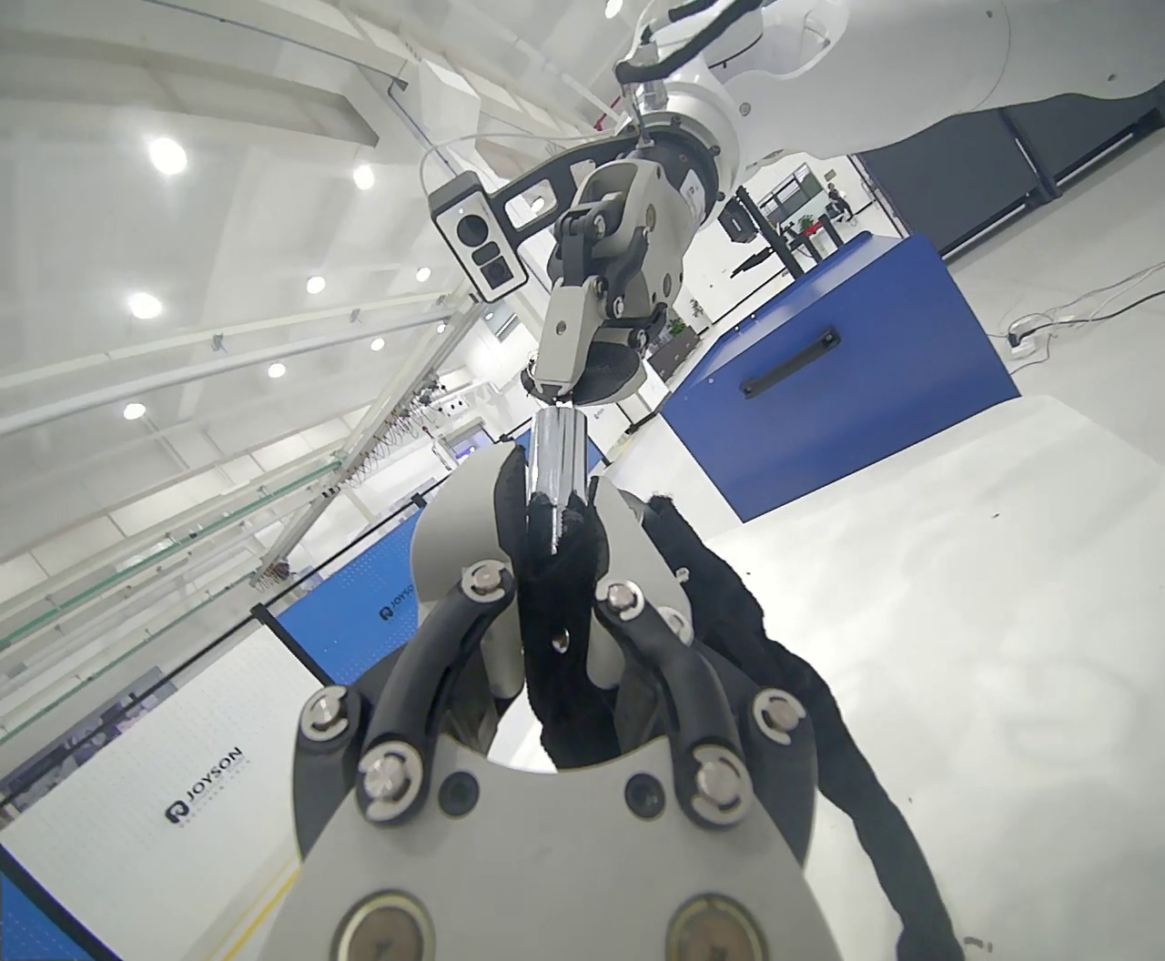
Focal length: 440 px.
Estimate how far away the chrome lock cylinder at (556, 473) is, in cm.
12.6
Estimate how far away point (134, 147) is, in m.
2.54
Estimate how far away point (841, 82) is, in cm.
21.6
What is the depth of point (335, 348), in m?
5.50
